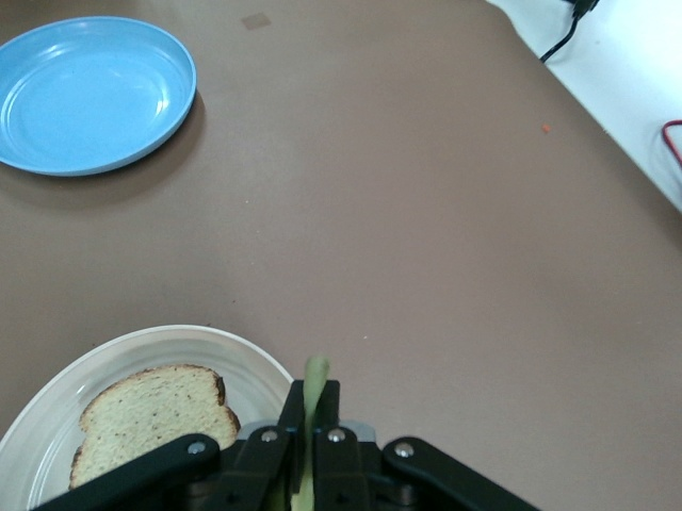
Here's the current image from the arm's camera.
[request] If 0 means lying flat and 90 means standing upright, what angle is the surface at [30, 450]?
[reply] 27 deg
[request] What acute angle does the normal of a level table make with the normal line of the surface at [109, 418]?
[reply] 6 deg
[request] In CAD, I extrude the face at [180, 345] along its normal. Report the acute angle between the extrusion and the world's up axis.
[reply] 20 deg
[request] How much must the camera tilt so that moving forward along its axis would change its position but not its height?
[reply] 63 deg
